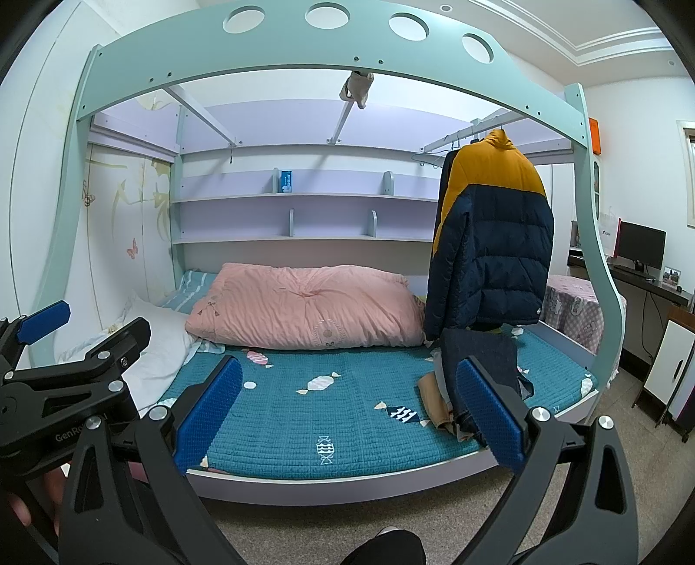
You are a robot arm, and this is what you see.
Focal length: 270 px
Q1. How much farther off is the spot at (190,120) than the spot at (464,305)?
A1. 0.32 m

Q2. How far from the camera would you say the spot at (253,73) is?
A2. 1.21 m

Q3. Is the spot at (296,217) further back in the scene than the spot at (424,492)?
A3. yes

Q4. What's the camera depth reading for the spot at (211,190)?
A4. 1.41 m

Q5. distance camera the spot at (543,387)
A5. 0.73 m

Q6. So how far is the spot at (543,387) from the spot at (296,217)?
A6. 1.47 m

